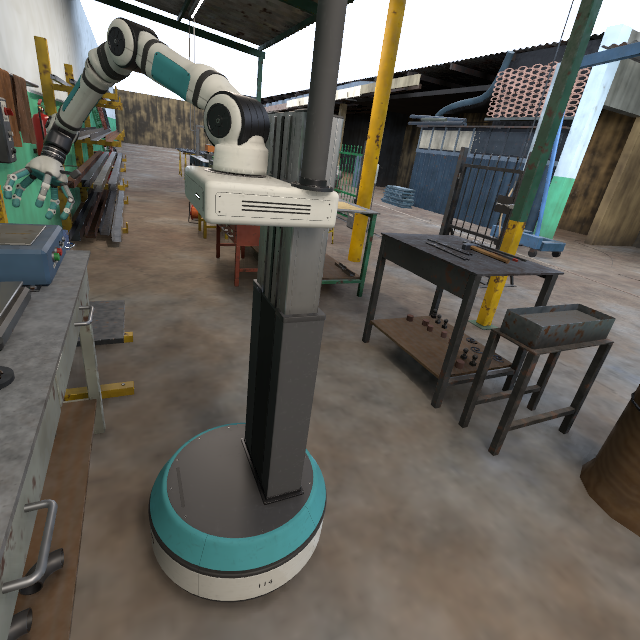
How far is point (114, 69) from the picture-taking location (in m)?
0.950

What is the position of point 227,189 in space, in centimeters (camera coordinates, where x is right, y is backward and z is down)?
(-17.3, -70.4, -24.4)

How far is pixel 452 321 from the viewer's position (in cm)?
358.9

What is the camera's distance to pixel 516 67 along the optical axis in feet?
30.822

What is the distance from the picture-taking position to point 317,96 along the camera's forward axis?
0.711 metres

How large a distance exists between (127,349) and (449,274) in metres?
2.029

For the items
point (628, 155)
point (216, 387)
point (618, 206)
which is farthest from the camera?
point (618, 206)

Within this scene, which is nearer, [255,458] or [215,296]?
[255,458]

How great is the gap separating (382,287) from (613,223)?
8917 millimetres

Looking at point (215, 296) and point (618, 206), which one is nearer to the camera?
point (215, 296)

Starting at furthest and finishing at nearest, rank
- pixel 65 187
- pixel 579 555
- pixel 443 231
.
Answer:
pixel 443 231 → pixel 579 555 → pixel 65 187

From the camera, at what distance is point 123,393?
1997mm

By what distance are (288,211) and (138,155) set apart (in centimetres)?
2050.3

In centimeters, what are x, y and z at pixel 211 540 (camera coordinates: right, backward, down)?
(-31.3, -108.8, 63.6)

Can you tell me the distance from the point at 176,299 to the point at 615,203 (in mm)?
10832

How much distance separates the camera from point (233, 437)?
1.469m

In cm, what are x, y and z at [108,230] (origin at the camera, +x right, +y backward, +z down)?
(-265.8, -474.0, -112.5)

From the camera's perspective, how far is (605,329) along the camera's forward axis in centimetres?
192.3

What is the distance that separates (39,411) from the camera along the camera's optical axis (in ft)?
2.111

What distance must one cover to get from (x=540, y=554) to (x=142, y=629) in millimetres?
1422

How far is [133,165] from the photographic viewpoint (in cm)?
1321.9

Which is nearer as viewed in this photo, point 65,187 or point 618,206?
point 65,187

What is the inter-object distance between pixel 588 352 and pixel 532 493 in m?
2.165
